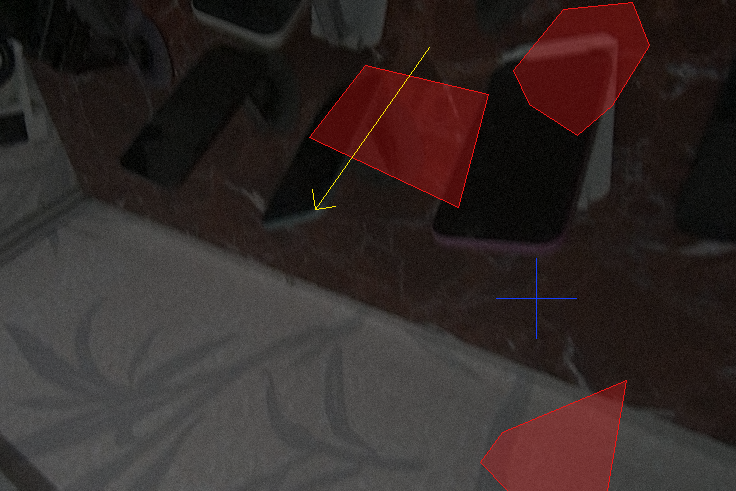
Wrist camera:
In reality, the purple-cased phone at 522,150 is 0.073 m wide.
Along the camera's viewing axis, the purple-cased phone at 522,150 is 0.275 m out.
